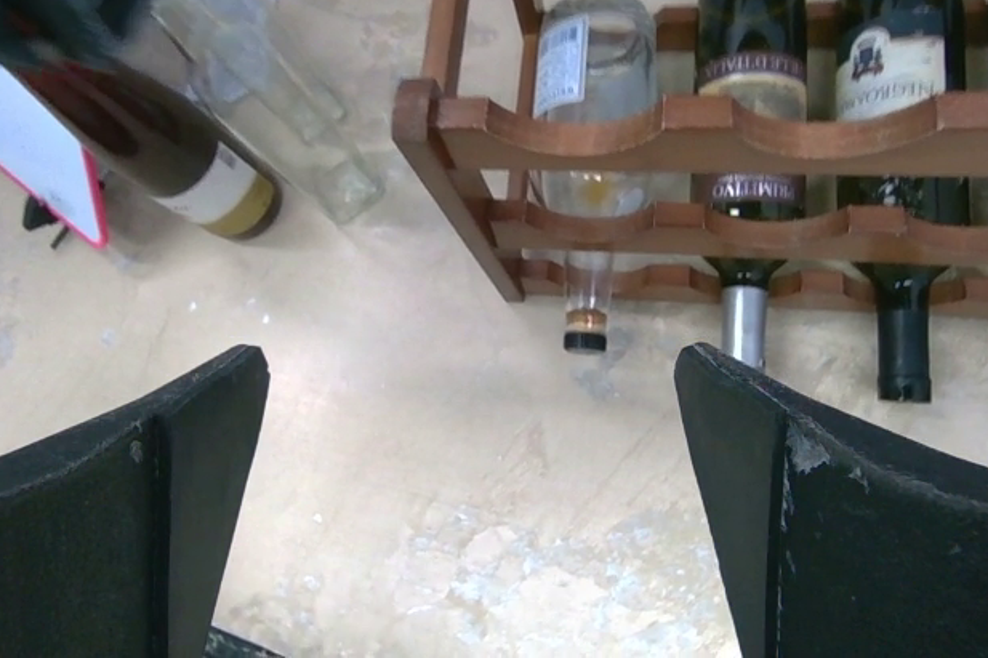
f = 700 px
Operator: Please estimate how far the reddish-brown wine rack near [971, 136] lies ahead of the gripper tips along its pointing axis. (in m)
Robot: 0.112 m in the pointing direction.
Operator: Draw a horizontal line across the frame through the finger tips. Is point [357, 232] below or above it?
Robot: In the frame, point [357, 232] is above the finger tips.
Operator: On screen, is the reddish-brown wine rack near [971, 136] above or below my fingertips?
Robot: In the image, the reddish-brown wine rack near [971, 136] is above the fingertips.
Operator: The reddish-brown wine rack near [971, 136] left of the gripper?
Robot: no
